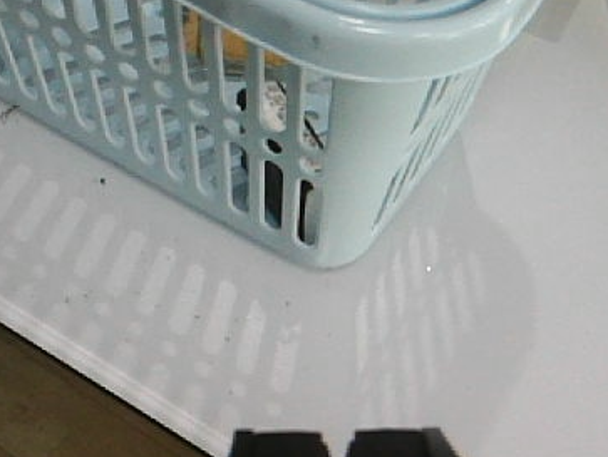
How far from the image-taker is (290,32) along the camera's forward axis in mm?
270

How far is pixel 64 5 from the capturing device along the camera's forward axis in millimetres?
364

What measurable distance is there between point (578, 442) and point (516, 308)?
0.251 ft

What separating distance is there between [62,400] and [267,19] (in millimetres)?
1030

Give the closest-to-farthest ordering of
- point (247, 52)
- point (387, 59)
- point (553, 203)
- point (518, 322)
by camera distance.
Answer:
point (387, 59), point (247, 52), point (518, 322), point (553, 203)

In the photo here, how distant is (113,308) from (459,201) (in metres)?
0.202

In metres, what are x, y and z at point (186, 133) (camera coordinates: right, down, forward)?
(-0.054, -0.044, 0.386)

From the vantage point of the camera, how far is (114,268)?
0.424m

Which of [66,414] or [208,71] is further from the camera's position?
[66,414]

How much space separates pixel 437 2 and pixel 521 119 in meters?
0.260

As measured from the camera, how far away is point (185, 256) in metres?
0.432

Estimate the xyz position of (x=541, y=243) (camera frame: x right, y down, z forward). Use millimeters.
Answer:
(133, 8, 460)

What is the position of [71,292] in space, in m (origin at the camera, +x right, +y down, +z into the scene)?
(-0.116, 0.032, 0.413)

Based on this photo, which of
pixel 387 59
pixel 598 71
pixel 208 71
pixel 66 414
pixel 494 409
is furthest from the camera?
pixel 66 414

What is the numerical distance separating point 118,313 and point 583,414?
0.767 feet

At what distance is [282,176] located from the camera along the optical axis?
38.9 centimetres

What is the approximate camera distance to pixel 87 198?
45.0 centimetres

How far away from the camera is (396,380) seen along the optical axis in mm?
400

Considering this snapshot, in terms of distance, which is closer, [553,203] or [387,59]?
[387,59]

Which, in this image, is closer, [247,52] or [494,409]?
[247,52]

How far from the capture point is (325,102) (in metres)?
0.353

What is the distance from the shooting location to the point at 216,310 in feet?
1.360

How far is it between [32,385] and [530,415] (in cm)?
96.4
